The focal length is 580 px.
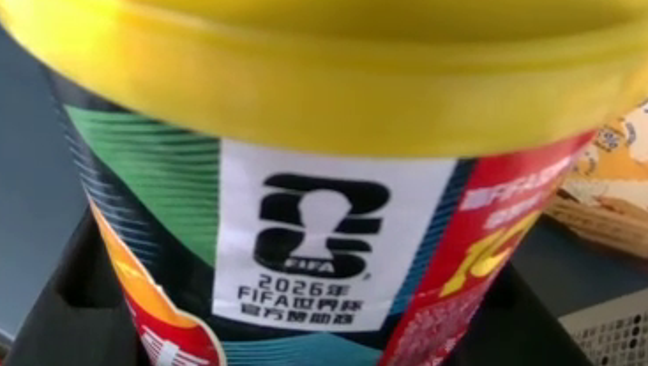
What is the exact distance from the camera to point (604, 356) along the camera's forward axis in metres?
0.158

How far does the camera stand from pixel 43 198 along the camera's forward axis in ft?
0.832

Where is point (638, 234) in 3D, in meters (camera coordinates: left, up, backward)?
(-0.138, -0.022, -0.285)

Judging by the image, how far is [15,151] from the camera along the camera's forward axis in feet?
0.851

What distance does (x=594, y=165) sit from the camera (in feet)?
0.848

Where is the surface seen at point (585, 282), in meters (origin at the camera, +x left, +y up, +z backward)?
(-0.124, -0.047, -0.304)

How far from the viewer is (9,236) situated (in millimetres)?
242

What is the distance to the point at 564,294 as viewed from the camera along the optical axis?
0.301 metres

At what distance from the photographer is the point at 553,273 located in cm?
30.3

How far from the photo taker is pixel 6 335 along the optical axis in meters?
0.225

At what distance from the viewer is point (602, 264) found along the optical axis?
30.8 centimetres
